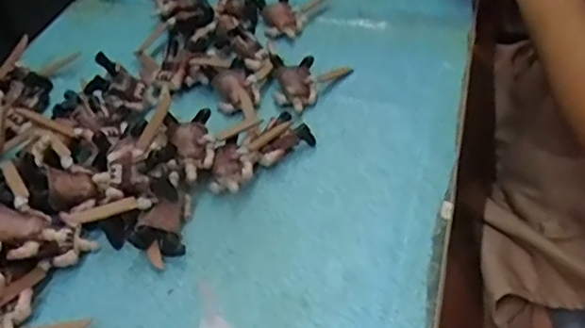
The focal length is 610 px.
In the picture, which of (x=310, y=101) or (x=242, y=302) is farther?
(x=310, y=101)

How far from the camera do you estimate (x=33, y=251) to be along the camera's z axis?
373 millimetres

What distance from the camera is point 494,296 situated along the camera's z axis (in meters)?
0.54

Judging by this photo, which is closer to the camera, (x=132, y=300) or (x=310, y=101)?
(x=132, y=300)

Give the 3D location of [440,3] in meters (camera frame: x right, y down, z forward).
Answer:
(0.147, -0.161, 0.606)

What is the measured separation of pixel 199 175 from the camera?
44.1cm

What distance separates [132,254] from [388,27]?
1.099ft

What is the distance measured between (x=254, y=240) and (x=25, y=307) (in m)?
0.15

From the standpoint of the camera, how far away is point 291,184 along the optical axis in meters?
0.45

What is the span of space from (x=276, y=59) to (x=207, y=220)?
0.565 ft

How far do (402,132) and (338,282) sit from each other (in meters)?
0.15

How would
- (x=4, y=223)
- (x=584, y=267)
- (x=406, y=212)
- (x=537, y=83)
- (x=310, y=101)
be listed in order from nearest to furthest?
(x=4, y=223), (x=406, y=212), (x=310, y=101), (x=584, y=267), (x=537, y=83)

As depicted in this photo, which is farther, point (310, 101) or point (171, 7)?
point (171, 7)

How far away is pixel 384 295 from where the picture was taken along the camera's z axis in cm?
38.1

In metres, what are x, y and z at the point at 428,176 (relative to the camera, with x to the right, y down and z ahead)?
(0.101, 0.009, 0.450)

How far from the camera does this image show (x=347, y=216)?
1.404 feet

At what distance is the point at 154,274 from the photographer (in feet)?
1.31

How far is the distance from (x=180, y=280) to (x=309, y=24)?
0.30m

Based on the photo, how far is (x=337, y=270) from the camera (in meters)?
0.39

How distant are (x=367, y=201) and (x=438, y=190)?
0.05 metres

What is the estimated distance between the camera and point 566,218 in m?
0.61

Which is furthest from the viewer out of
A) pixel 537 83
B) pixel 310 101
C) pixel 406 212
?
pixel 537 83

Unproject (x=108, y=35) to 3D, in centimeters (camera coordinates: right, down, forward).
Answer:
(-18.4, -12.9, 60.9)
